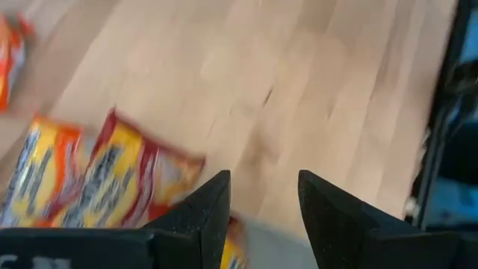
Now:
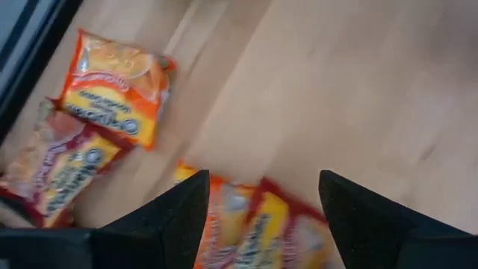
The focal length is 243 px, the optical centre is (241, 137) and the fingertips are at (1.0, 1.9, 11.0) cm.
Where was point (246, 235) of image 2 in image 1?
[93, 163]
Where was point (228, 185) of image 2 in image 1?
[90, 136]
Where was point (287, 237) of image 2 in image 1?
[143, 170]
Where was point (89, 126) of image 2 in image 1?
out of view
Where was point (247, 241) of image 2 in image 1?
[95, 168]
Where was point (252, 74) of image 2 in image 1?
[116, 37]
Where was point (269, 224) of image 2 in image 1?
[123, 157]
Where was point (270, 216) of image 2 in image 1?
[124, 149]
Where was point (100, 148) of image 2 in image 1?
out of view
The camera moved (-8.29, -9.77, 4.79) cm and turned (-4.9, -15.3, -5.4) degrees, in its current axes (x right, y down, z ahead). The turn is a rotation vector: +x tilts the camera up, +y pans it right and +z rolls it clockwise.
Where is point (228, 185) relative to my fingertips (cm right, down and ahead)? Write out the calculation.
In image 1: (90, 136)
Lens distortion: small
Corrected for the turn = (90, 136) rotated by (4.9, 15.3, 5.4) degrees = (170, 107)
Shift in y = 107 − 185 = -78 px
Pixels from centre = 107 − 137 = -30 px
Depth = (focal length × move down − pixels from centre × move ahead) ÷ shift = (243 × (-9.77) − (-30) × 4.79) ÷ (-78) = (-2374.11 − (-143.7)) ÷ (-78) = -2230.41 ÷ (-78) = 28.6 cm
Right of the camera = (x − centre x) × depth ÷ focal length = (228 − 241) × 28.6 ÷ 243 = -1.5 cm
Down from the camera = (y − centre y) × depth ÷ focal length = (185 − 137) × 28.6 ÷ 243 = 5.6 cm
From the fingertips = (right, down, depth) − fingertips = (-1.5, 5.6, 28.6) − (1.0, 1.9, 11.0) = (-2.5, 3.7, 17.6) cm
Would closing now pinch that exact spot? no
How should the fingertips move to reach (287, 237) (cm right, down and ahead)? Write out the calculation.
In image 1: (143, 170)
Lens distortion: small
Corrected for the turn = (143, 170) rotated by (4.9, 15.3, 5.4) degrees = (211, 142)
Shift in y = 142 − 237 = -95 px
Pixels from centre = 142 − 137 = 5 px
Depth = (focal length × move down − pixels from centre × move ahead) ÷ shift = (243 × (-9.77) − 5 × 4.79) ÷ (-95) = (-2374.11 − 23.95) ÷ (-95) = -2398.06 ÷ (-95) = 25.2 cm
Right of the camera = (x − centre x) × depth ÷ focal length = (287 − 241) × 25.2 ÷ 243 = 4.8 cm
Down from the camera = (y − centre y) × depth ÷ focal length = (237 − 137) × 25.2 ÷ 243 = 10.4 cm
From the fingertips = (right, down, depth) − fingertips = (4.8, 10.4, 25.2) − (1.0, 1.9, 11.0) = (3.8, 8.5, 14.2) cm
Would closing now pinch that exact spot? no
